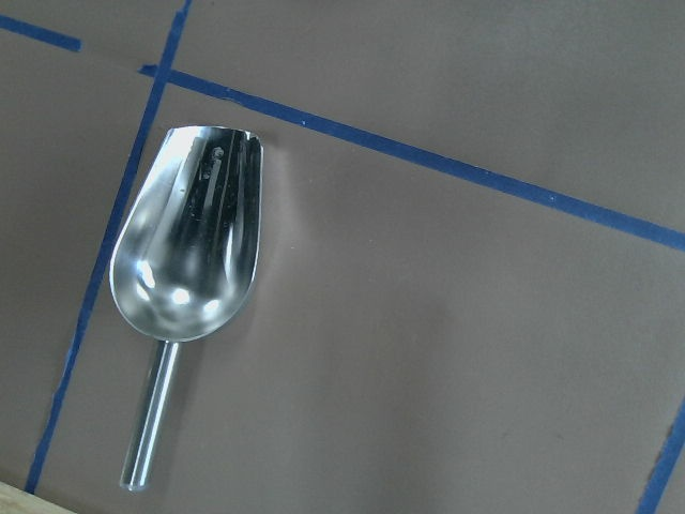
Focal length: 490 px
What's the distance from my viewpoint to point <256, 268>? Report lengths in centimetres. About 34.3 cm.
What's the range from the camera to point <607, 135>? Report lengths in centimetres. 30.4 cm or so.
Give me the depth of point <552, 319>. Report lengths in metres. I'd estimate 0.313 m.
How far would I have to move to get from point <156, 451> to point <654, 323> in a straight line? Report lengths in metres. roughly 0.349 m
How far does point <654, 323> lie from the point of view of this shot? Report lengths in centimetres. Roughly 30.1 cm from the viewpoint.
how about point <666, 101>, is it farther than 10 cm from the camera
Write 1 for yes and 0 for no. 1
